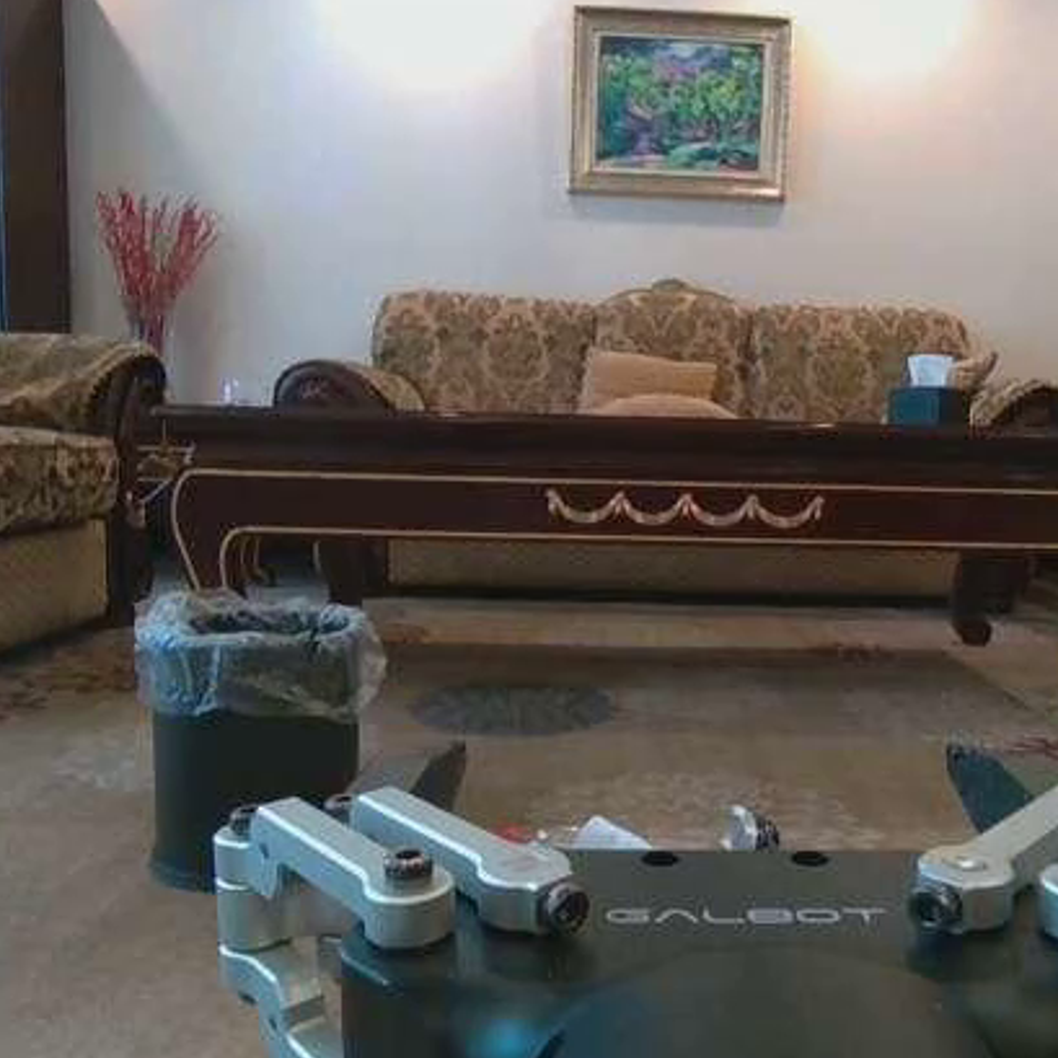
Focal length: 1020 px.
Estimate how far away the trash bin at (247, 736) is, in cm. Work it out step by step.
True span ≈ 20.7 cm
Opposite edges: (153, 743), (357, 730)
Span in the image = √((357 − 153)² + (743 − 730)²) = 204 px
Depth = focal length × true span ÷ span in the image = 1020 × 20.7 ÷ 204 = 103.5 cm
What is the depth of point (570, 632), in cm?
244.9
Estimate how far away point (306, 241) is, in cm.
367.2
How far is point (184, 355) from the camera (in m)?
3.665
